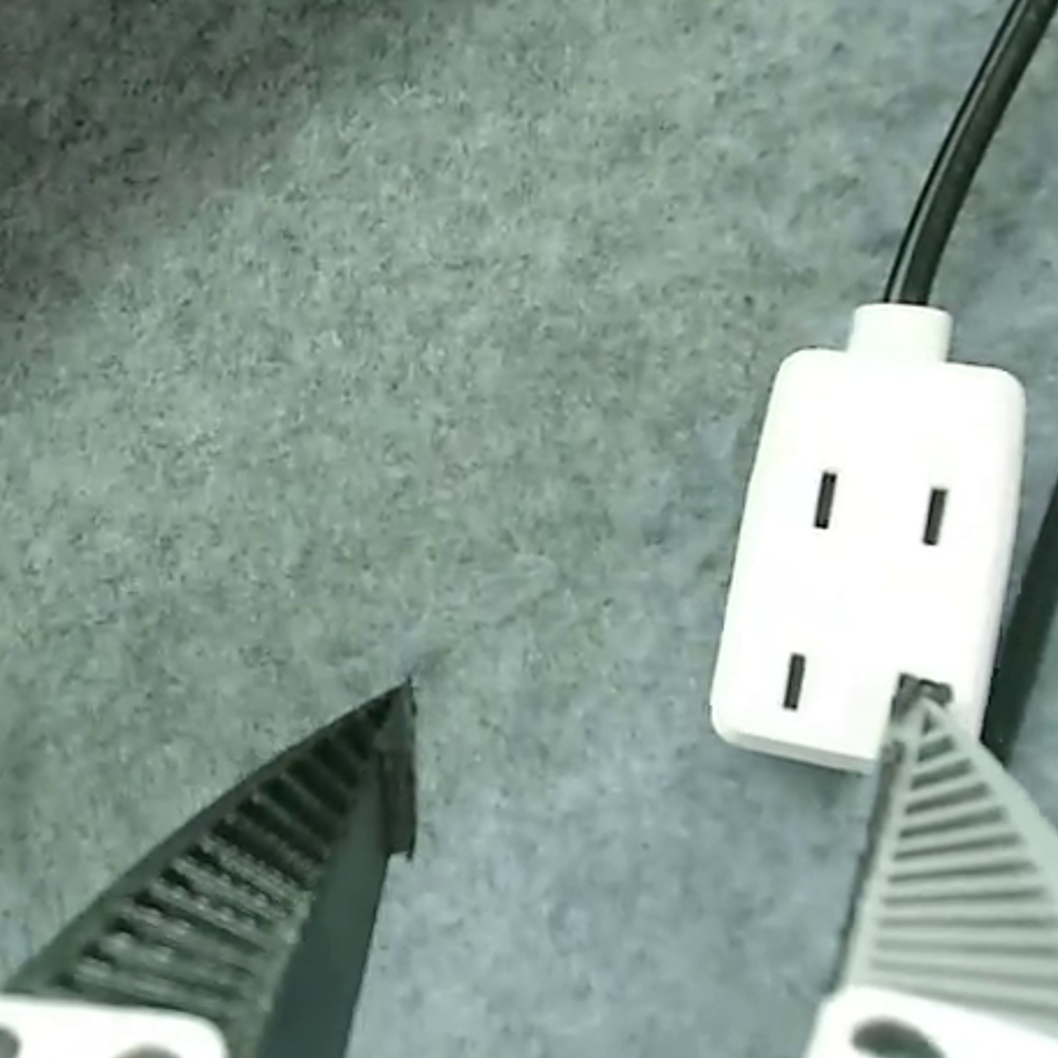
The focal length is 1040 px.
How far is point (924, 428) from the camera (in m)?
0.125
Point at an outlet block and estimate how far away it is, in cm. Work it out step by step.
Position in the image: (868, 560)
Edges: (835, 765), (919, 307)
Apparent size = √((919 - 835)² + (765 - 307)²) = 466 px
Real size ≈ 5.9 cm
Depth = focal length × real size / apparent size = 1040 × 5.9 / 466 = 13.2 cm
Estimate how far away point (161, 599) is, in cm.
18.5
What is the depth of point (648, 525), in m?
0.155
